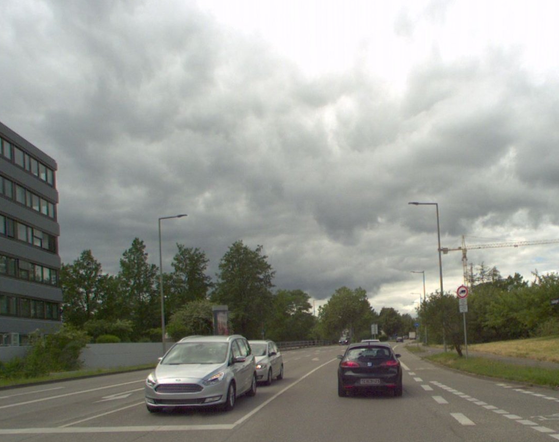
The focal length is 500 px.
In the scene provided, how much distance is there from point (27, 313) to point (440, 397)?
45833 mm

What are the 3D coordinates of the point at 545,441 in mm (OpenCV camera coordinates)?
(3816, 3032, 6312)

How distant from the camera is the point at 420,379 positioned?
55.4 feet

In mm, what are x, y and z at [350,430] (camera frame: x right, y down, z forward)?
(1166, 3374, 7763)

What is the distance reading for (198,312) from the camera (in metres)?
52.3

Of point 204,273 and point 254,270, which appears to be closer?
point 254,270

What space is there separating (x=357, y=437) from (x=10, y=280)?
4583 cm

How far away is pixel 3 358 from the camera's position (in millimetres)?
33371

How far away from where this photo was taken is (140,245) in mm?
78280

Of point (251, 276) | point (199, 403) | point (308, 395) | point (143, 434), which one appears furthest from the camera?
point (251, 276)

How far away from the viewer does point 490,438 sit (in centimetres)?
668

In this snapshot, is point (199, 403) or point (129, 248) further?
point (129, 248)

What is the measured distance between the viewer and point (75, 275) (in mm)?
78357

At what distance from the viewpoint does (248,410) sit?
10.7 m

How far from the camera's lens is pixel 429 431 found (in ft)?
24.5

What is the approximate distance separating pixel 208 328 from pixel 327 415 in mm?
42505

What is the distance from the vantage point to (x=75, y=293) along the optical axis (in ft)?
249

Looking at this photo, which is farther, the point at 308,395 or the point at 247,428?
the point at 308,395

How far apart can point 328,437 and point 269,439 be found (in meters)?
0.92

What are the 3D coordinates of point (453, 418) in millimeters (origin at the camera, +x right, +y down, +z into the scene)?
(3223, 3542, 8499)

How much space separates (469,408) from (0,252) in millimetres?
44994

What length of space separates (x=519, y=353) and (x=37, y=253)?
43864 millimetres

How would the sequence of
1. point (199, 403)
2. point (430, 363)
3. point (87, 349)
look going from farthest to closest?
point (87, 349) → point (430, 363) → point (199, 403)
